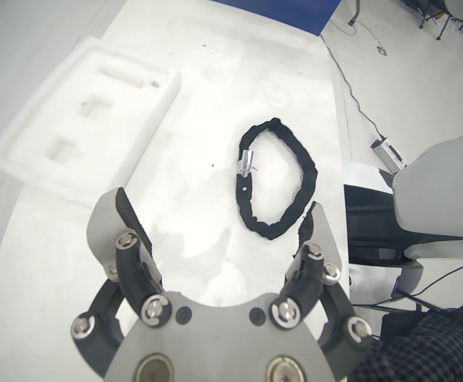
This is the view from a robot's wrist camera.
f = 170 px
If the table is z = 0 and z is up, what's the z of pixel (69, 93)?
2.7 cm

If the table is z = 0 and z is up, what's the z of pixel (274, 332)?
24.1 cm

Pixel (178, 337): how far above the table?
23.6 cm

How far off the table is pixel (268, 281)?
0.0 cm

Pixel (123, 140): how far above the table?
3.3 cm

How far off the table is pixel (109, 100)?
2.7 cm

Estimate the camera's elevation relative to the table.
30.0 cm

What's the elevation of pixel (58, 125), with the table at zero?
2.6 cm

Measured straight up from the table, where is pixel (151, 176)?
0.0 cm

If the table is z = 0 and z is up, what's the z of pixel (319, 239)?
21.4 cm

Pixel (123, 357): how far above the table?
23.6 cm

